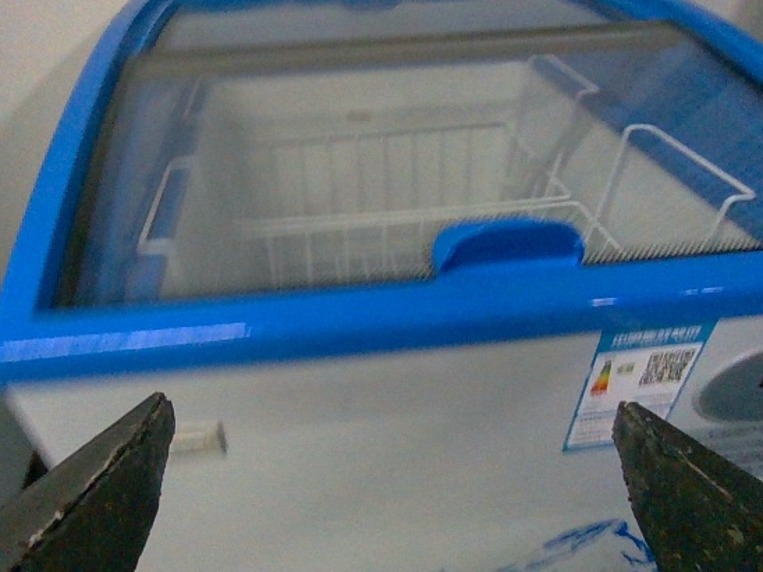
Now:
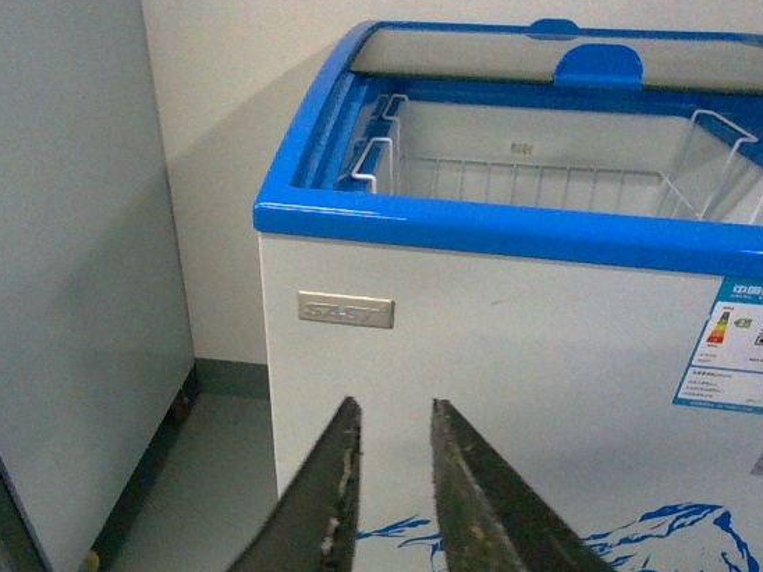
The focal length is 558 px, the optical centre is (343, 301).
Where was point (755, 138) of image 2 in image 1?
[596, 87]
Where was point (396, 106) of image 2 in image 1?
[202, 97]
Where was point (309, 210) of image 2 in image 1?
[79, 350]
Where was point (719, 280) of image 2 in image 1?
[597, 334]
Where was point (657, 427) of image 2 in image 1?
[550, 475]
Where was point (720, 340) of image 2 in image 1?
[604, 388]
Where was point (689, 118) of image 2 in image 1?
[527, 63]
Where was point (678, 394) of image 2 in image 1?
[567, 443]
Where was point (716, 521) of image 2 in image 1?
[614, 530]
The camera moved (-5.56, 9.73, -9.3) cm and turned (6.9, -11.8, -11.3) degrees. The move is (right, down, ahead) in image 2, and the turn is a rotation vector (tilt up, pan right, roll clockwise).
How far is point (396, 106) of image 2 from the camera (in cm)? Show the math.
Match in image 1: (202, 97)
Lens distortion: small
Without the rotation = (202, 97) rotated by (-6.9, 11.8, 11.3) degrees = (356, 163)
Parallax in y = 163 − 106 = 57 px
Pixels from centre = 163 − 301 = -138 px
Depth = (focal length × move down − pixels from centre × move ahead) / parallax = (558 × 9.73 − (-138) × (-9.3)) / 57 = (5429.34 − 1283.4) / 57 = 4145.94 / 57 = 72.7 cm
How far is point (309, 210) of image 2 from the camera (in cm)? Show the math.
Match in image 1: (79, 350)
Lens distortion: small
Without the rotation = (79, 350) rotated by (-6.9, 11.8, 11.3) degrees = (196, 373)
Parallax in y = 373 − 210 = 163 px
Pixels from centre = 373 − 301 = 72 px
Depth = (focal length × move down − pixels from centre × move ahead) / parallax = (558 × 9.73 − 72 × (-9.3)) / 163 = (5429.34 − (-669.6)) / 163 = 6098.94 / 163 = 37.4 cm
